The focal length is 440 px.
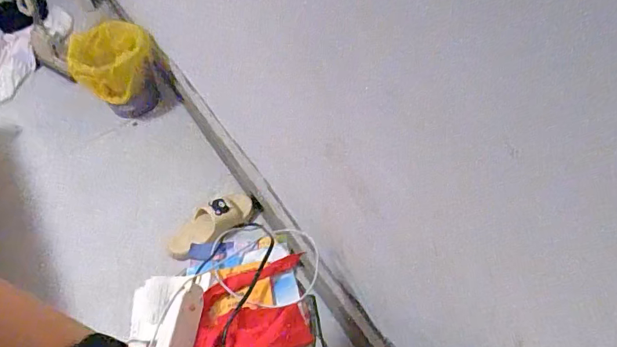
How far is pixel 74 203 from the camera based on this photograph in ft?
4.948

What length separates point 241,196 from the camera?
1.379m

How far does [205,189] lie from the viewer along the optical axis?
139.4cm

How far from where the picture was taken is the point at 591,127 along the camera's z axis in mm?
632

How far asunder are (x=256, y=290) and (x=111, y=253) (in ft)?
2.648

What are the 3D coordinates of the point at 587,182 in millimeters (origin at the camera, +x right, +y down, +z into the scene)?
(442, 14, 694)

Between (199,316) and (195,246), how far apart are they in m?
0.146

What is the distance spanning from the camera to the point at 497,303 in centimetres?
82.7

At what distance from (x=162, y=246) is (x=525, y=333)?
1014 mm

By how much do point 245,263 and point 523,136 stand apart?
1.655 feet

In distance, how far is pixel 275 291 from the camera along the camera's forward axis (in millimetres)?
770

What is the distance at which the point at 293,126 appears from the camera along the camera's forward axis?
0.909 meters

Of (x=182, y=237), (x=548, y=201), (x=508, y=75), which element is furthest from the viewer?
(x=182, y=237)

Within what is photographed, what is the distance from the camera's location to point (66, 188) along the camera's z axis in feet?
5.080

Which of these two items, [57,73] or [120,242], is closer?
[120,242]

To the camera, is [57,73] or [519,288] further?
[57,73]

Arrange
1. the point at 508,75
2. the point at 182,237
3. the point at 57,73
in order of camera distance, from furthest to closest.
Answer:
1. the point at 57,73
2. the point at 182,237
3. the point at 508,75

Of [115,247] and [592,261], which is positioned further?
[115,247]

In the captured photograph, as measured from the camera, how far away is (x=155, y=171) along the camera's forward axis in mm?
1405

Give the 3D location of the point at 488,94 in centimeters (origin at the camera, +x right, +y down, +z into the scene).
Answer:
(25.1, -11.0, 61.2)

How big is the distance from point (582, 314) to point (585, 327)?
0.072 feet

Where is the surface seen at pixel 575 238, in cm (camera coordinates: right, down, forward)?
(45.3, 11.0, 74.4)

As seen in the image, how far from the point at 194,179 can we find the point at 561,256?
40.33 inches
